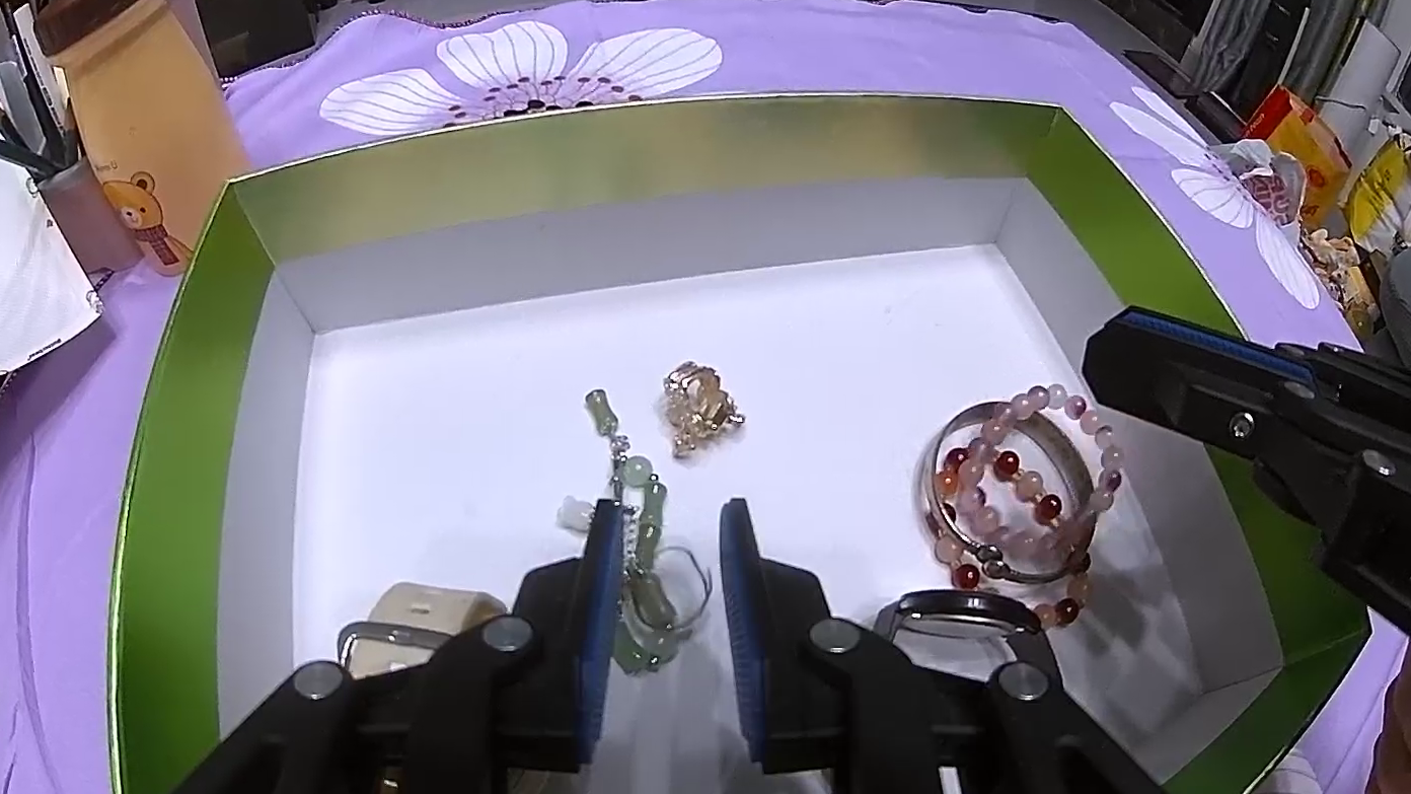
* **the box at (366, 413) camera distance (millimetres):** 180
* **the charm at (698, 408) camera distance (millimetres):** 173
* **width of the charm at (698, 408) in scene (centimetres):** 1.8
